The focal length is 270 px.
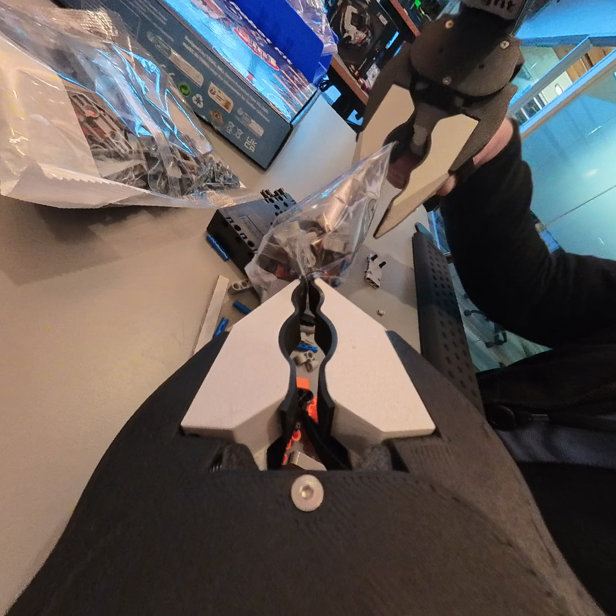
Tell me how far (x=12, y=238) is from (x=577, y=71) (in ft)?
19.512

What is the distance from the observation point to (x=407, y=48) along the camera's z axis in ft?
0.647

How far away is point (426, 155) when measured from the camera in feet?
0.630

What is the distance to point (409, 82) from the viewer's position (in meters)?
0.195

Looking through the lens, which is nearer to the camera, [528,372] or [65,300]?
[65,300]

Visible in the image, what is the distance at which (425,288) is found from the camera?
42.5 cm

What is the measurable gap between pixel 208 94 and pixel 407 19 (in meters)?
2.662

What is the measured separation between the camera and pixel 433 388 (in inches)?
2.90

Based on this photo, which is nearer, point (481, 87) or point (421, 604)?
point (421, 604)

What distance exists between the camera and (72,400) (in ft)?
0.404

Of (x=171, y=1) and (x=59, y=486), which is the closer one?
(x=59, y=486)

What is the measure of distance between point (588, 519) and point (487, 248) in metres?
0.287

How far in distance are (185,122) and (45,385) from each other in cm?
23.0

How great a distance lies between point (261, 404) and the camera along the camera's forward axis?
0.069 m

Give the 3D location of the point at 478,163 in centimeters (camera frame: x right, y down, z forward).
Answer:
(17.0, -14.3, 26.3)

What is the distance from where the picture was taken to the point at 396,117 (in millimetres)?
195

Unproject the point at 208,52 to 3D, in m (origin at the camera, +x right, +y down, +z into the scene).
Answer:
(-0.093, -0.241, 0.252)
